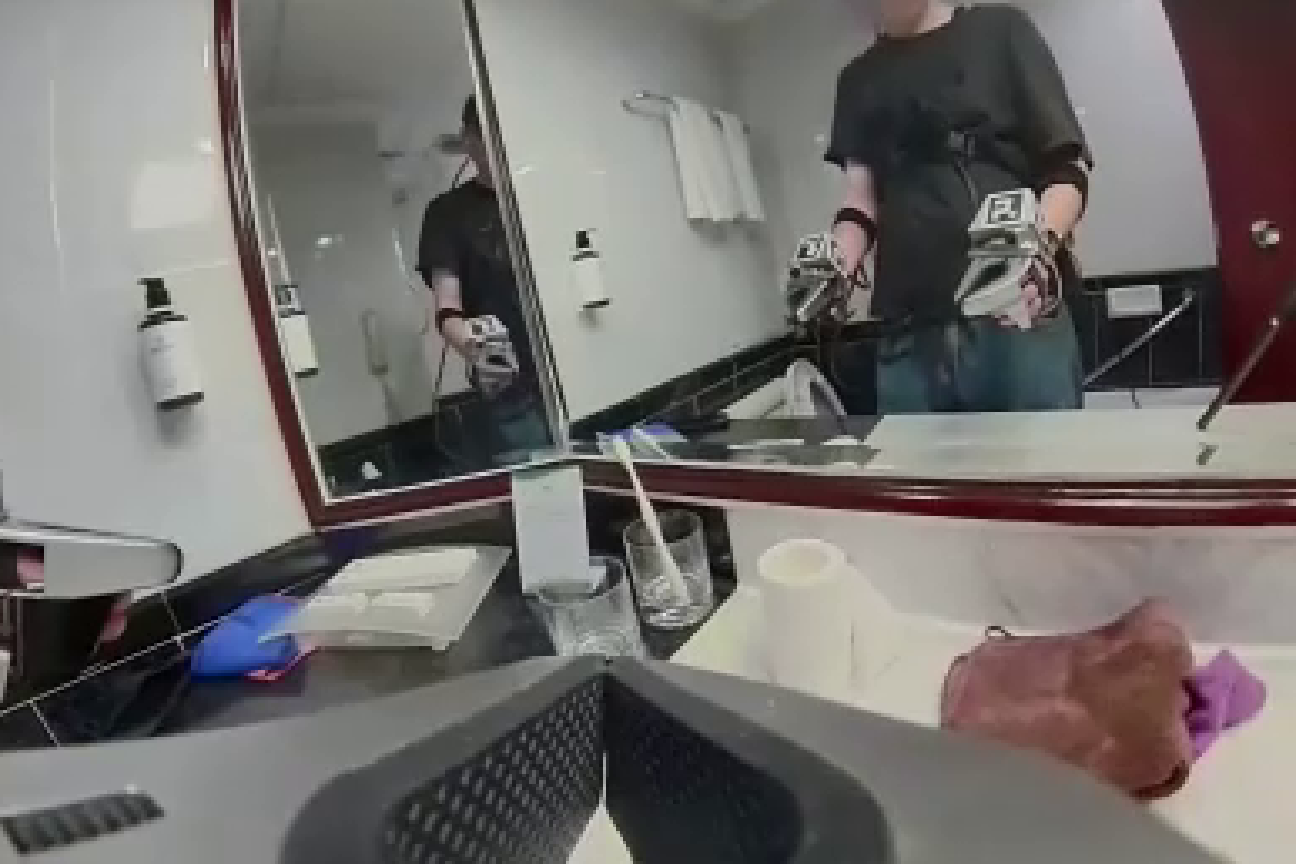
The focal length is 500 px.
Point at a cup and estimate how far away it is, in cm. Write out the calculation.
Location: (587, 617)
Edge pixels: (544, 623), (629, 602)
Span in the image = √((629 − 544)² + (623 − 602)²) = 88 px
True span ≈ 7.2 cm
Depth = focal length × true span / span in the image = 500 × 7.2 / 88 = 40.9 cm
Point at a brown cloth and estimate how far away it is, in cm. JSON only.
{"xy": [1033, 688], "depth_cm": 23.9}
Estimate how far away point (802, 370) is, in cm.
144.1
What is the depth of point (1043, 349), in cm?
74.4
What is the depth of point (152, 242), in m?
0.516
